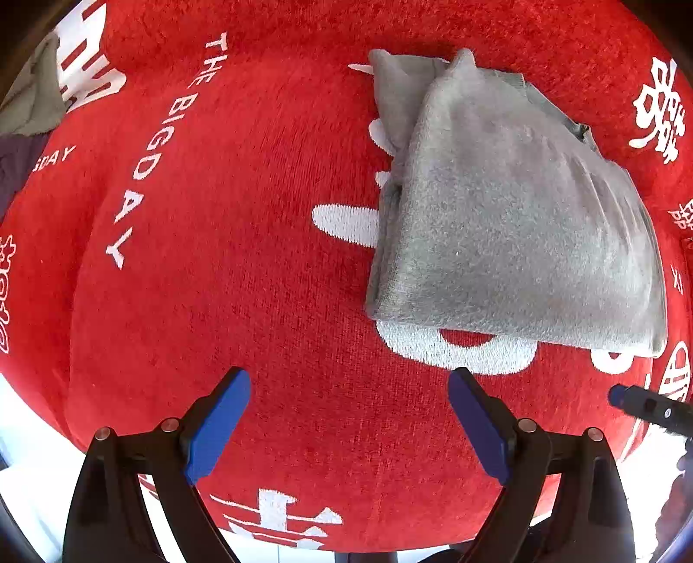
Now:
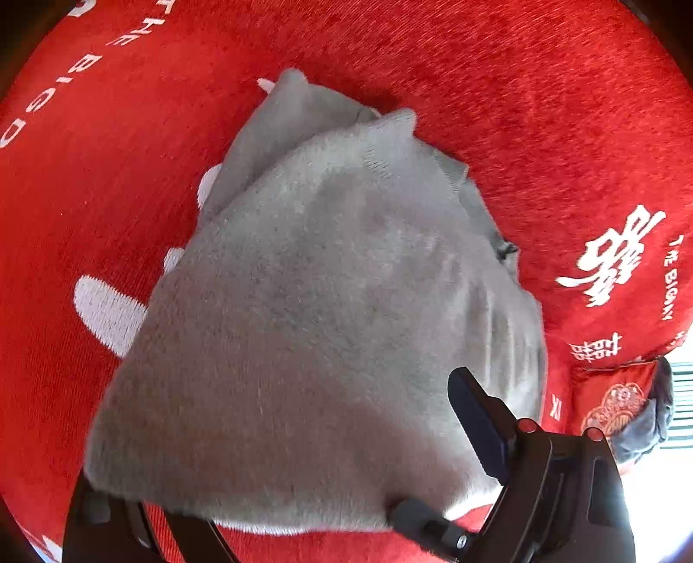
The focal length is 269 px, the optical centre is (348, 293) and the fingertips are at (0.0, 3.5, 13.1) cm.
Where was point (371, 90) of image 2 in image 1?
[431, 45]
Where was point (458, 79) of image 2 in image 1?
[483, 16]
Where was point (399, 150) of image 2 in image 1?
[476, 78]
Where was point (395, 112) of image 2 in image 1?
[458, 54]
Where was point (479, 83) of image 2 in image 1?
[497, 14]
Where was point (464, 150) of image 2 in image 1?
[514, 63]
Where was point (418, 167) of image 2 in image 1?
[492, 86]
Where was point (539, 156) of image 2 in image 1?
[564, 48]
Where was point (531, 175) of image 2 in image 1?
[566, 63]
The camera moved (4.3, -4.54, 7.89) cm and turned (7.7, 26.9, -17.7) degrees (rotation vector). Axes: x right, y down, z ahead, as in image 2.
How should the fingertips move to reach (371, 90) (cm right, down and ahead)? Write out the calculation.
Match in image 1: (431, 45)
Lens distortion: too large to triangulate
Depth by eye: about 17.1 cm
Right of the camera: about 1.9 cm
Down from the camera: about -16.4 cm
Offset = (right, down, depth) - fingertips = (1.9, -16.4, 17.1) - (0.0, 3.5, 13.1) = (1.9, -19.9, 4.0) cm
Is that point where the fingertips would close? no
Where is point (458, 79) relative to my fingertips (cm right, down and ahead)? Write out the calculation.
Match in image 1: (483, 16)
Lens distortion: too large to triangulate
Depth by eye: about 13.9 cm
Right of the camera: about 8.3 cm
Down from the camera: about -15.9 cm
Offset = (right, down, depth) - fingertips = (8.3, -15.9, 13.9) - (0.0, 3.5, 13.1) = (8.3, -19.4, 0.8) cm
Is that point where the fingertips would close? no
